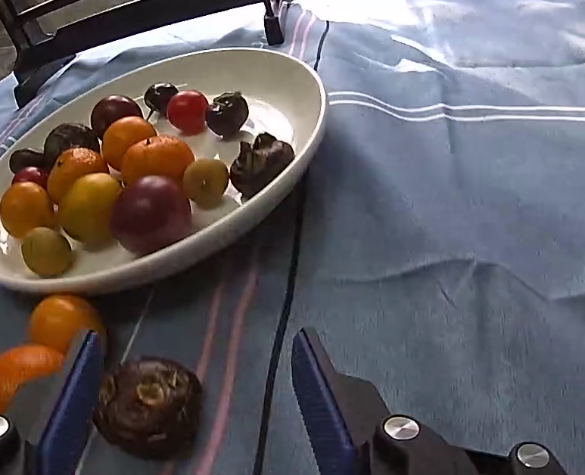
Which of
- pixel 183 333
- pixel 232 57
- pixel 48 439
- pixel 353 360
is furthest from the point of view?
pixel 232 57

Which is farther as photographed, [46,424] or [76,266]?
[76,266]

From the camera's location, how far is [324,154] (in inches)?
10.78

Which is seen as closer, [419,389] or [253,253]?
[419,389]

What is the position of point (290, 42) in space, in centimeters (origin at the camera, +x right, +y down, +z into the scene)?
(0.4, -19.7, 44.7)

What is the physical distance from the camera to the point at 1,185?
30.1 cm

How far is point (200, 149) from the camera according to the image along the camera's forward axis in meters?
0.307

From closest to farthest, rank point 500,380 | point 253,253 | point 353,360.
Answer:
point 500,380, point 353,360, point 253,253

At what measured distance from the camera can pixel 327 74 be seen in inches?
14.17

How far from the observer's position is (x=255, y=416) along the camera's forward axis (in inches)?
6.51

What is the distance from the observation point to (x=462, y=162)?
0.250 m

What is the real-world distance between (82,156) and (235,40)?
0.281 metres

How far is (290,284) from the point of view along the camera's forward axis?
21.3 cm

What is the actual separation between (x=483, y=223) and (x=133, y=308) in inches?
6.88

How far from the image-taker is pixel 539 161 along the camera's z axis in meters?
0.238

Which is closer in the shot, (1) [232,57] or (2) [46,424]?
(2) [46,424]

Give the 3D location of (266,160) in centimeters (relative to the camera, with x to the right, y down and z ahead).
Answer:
(-1.3, -4.0, 23.9)

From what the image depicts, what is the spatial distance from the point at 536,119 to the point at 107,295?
0.281 meters

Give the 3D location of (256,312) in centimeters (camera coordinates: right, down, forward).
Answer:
(-1.5, 3.3, 20.3)

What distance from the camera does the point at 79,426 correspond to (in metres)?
0.087

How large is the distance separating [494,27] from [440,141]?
20.3 cm

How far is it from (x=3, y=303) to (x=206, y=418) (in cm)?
15.8

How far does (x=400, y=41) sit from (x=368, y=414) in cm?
37.3
